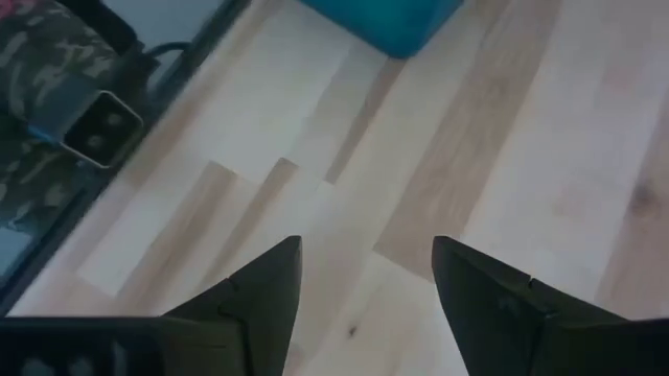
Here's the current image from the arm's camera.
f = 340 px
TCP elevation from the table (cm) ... 11
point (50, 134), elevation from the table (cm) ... 5
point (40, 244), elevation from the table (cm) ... 0
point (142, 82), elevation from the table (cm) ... 2
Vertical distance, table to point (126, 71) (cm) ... 4
